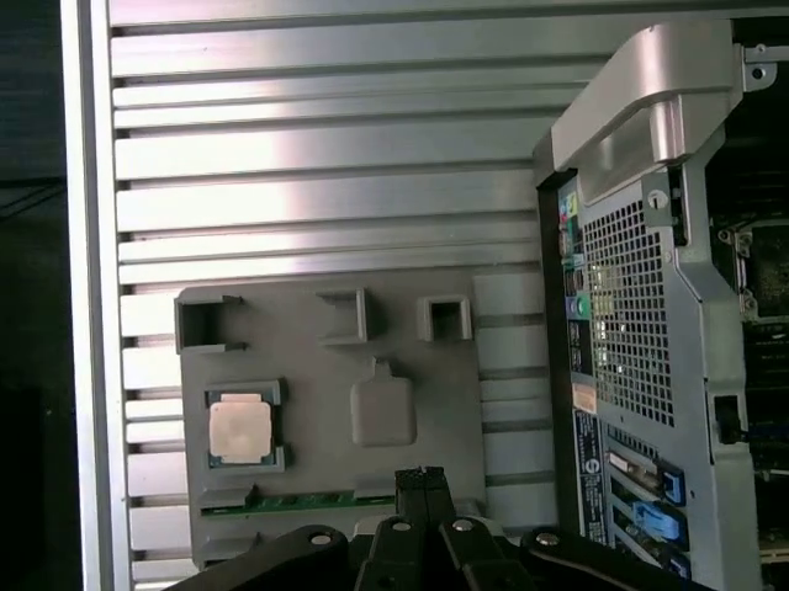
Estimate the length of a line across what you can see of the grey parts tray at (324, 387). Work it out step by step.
Physical span ≈ 21.8 cm
Edges: (185, 427), (480, 404)
Span in pixels = √((480 − 185)² + (427 − 404)²) = 296 px
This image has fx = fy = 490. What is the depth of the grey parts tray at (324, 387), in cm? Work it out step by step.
Depth = focal length × physical span / span in pixels = 490 × 21.8 / 296 = 36.1 cm
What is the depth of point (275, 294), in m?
0.362
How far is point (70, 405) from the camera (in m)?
1.193
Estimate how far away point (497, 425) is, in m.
0.368
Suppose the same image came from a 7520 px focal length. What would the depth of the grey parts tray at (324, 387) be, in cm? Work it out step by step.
Depth = focal length × physical span / span in pixels = 7520 × 21.8 / 296 = 553.8 cm
